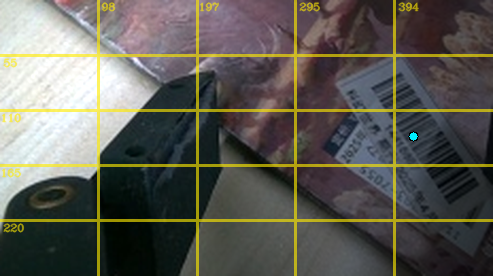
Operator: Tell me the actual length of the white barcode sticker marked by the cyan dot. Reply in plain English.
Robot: Measured end to end, the white barcode sticker marked by the cyan dot is approximately 1.6 inches.
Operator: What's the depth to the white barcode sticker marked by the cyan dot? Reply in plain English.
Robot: The white barcode sticker marked by the cyan dot sits 4.3 inches from the camera.
